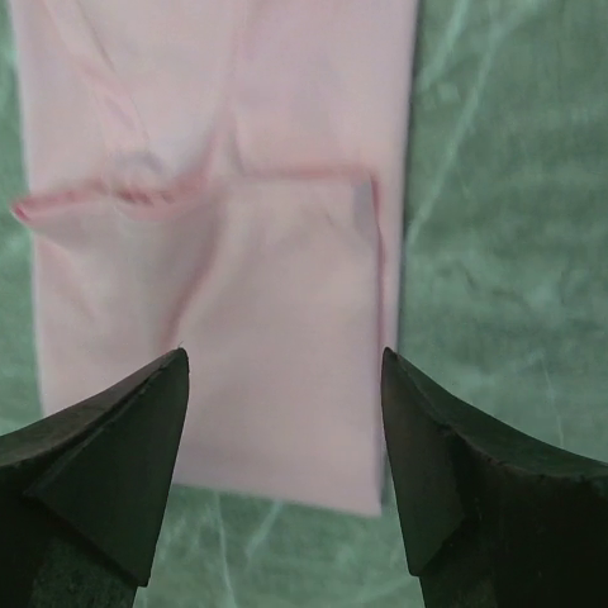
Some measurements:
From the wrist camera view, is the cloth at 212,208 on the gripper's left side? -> Yes
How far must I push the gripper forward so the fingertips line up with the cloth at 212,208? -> 137 mm
